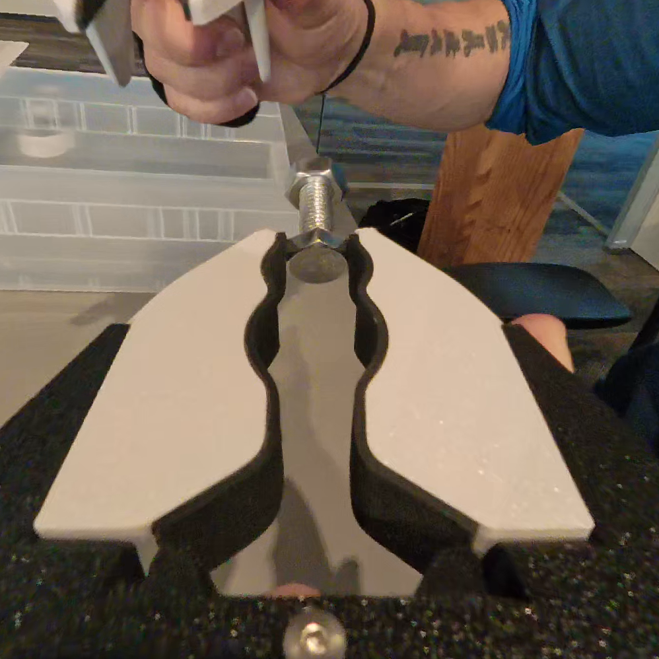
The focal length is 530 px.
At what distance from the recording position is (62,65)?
10.975 ft

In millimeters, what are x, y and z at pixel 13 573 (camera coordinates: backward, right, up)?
(-61, -35, -26)

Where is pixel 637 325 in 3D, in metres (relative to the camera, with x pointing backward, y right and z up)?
(-1.860, 1.060, 0.032)

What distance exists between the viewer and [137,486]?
69mm

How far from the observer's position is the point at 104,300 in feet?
1.244

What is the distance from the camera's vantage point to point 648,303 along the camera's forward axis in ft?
6.531

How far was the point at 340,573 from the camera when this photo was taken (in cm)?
25.7

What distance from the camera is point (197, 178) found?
0.325 meters

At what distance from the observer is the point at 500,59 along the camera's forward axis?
0.390 meters

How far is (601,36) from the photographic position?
36.4cm

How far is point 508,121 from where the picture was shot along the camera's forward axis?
0.445 meters
